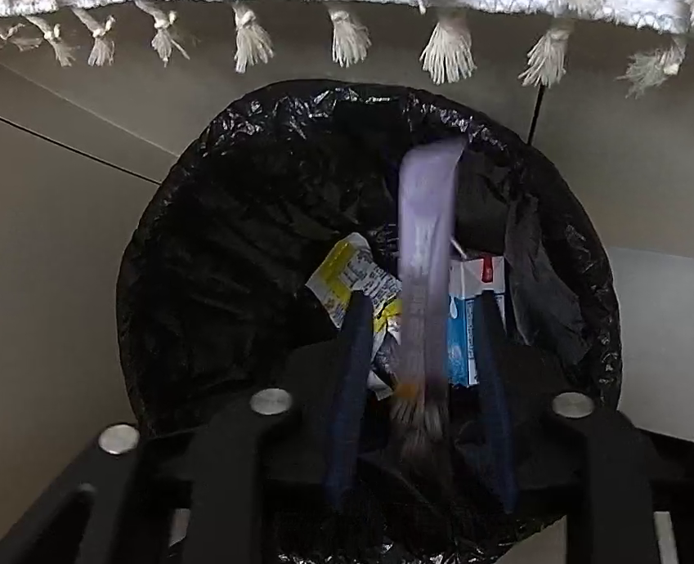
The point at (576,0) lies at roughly 8 cm from the camera.
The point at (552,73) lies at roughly 12 cm from the camera.
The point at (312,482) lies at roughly 7 cm from the camera.
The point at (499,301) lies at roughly 41 cm from the camera.
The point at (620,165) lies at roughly 30 cm from the camera.
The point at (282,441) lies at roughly 8 cm from the camera.
